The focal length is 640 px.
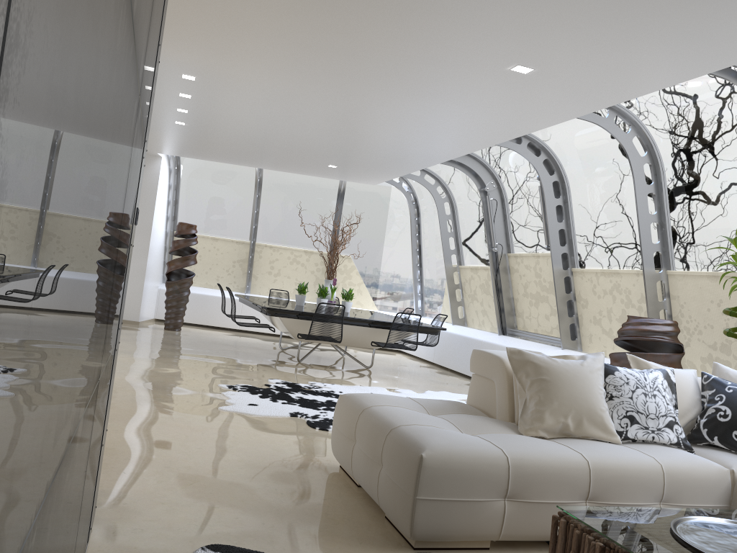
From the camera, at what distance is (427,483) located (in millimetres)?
2843

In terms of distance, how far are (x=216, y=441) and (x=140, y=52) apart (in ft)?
10.6

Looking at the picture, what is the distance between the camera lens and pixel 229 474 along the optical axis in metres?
3.64

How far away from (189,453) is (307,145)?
5.25 meters

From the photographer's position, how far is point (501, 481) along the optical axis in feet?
9.71

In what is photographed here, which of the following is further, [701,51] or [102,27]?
[701,51]

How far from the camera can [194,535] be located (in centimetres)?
275

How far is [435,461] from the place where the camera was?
2.87 meters

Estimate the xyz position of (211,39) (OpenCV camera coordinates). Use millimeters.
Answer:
(-1216, -1837, 4959)

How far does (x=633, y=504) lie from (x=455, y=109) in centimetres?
386

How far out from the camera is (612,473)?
3171 mm

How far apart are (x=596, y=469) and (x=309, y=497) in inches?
58.5

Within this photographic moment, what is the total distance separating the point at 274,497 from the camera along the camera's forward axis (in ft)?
11.0

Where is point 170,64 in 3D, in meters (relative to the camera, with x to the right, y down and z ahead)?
(-1.78, -1.90, 5.72)

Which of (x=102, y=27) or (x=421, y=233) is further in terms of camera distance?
(x=421, y=233)

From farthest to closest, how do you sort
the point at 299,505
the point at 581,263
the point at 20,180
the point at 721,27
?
the point at 581,263, the point at 721,27, the point at 299,505, the point at 20,180

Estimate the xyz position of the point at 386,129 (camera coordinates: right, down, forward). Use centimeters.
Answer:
(19, -161, 698)

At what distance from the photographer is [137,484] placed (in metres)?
3.27

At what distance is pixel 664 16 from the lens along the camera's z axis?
361 centimetres

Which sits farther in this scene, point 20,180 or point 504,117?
point 504,117

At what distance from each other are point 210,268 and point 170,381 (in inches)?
249

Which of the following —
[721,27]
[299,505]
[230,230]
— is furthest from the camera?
[230,230]

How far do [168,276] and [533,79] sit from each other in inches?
304
